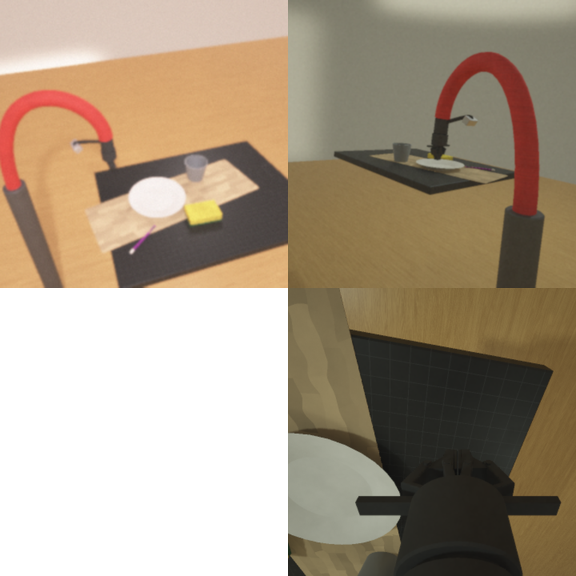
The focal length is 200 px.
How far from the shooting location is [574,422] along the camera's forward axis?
1111mm

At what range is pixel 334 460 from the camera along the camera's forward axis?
0.272 meters

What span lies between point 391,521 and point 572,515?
182.7 centimetres

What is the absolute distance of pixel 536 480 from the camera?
137.5 centimetres

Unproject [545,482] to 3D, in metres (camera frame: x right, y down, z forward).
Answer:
(0.829, 0.368, 1.380)

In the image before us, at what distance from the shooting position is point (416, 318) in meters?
0.929

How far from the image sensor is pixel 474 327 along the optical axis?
3.011 feet

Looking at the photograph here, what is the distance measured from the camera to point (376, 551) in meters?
0.388

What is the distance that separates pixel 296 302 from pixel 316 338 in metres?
0.028

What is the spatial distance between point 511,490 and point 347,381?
0.613 feet

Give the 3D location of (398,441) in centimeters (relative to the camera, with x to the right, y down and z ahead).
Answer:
(-3.8, 1.2, 25.4)

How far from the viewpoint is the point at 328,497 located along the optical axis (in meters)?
0.310

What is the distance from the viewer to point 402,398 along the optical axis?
22.3 centimetres

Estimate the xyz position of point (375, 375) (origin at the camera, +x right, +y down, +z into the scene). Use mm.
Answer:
(-54, -57, 213)

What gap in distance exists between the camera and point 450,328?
93.4cm
